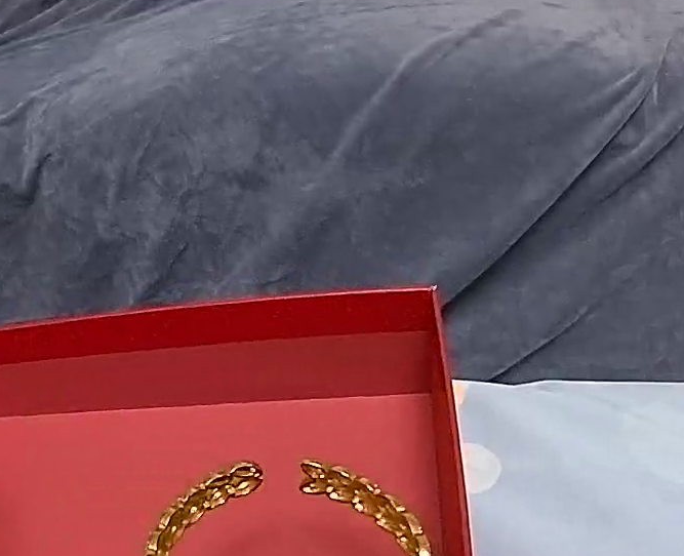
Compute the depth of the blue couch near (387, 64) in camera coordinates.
around 61.4 cm
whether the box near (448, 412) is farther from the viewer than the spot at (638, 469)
no
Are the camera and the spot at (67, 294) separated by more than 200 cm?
no
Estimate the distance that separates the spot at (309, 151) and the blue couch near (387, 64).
around 12.1 cm
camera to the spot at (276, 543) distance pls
around 18.8 cm
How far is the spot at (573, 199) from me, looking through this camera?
around 62.9 cm
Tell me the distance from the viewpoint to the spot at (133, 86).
around 64.7 cm
